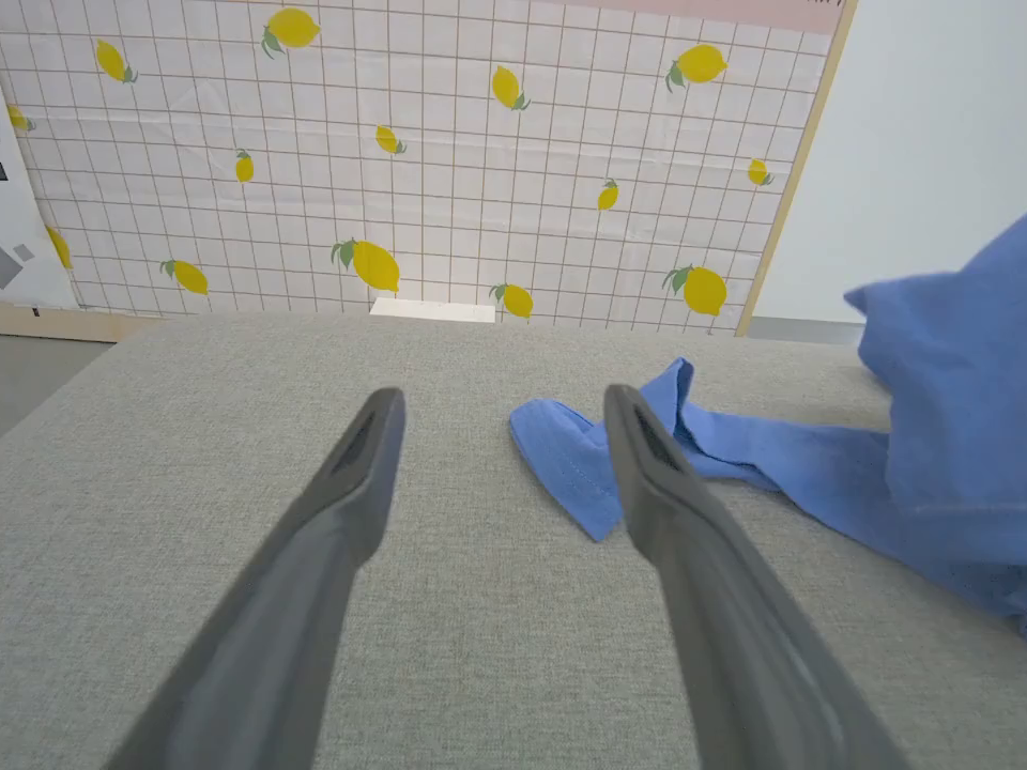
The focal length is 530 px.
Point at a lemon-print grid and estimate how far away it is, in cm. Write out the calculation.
Pixel: (472, 204)
Endpoints: (23, 147), (787, 172)
Size in the image = √((787 - 23)² + (172 - 147)²) = 764 px
Real size ≈ 126.1 cm
Depth = focal length × real size / size in the image = 530 × 126.1 / 764 = 87.5 cm
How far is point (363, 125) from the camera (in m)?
0.836
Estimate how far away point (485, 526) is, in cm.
25.0
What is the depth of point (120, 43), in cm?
77.6
